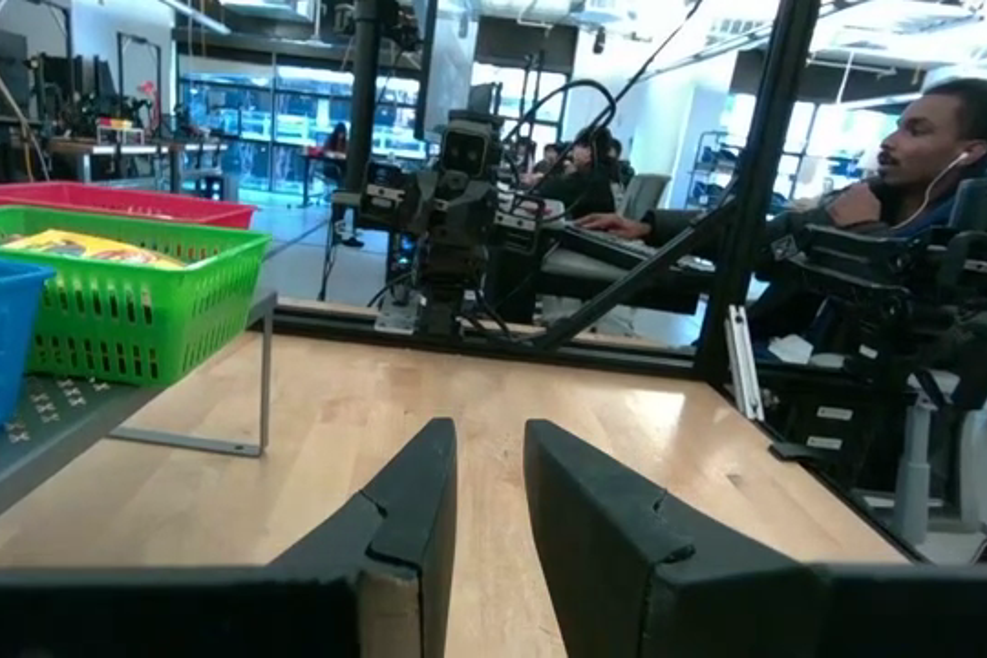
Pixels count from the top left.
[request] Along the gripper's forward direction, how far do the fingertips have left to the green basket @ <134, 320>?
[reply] Something like 14.0 cm.
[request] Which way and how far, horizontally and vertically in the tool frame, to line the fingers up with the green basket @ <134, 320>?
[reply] Move the gripper 14.0 cm left and 2.5 cm down.
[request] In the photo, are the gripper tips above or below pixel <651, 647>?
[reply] In the photo, the gripper tips are above pixel <651, 647>.
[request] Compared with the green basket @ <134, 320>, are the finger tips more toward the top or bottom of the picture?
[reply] The finger tips are closer to the bottom edge than the green basket @ <134, 320>.
